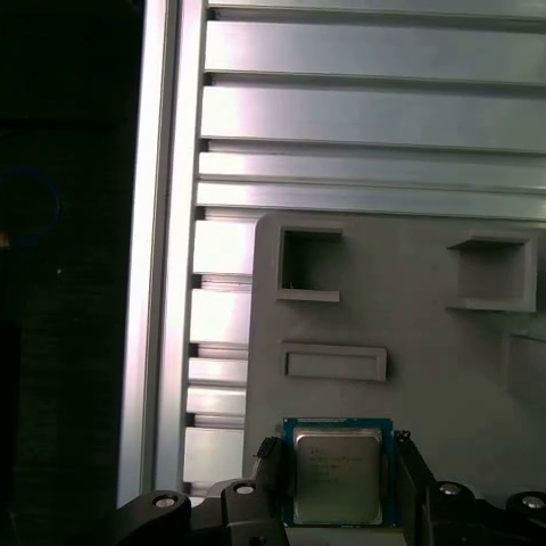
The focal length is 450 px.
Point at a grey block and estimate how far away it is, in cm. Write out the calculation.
Location: (303, 361)
Edge pixels: (283, 359), (386, 365)
Apparent span = √((386 − 283)² + (365 − 359)²) = 103 px
Real span ≈ 5.5 cm
Depth = focal length × real span / apparent span = 450 × 5.5 / 103 = 24.0 cm
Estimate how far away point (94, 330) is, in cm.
110.6
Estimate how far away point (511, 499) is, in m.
0.110
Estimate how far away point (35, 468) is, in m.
1.092
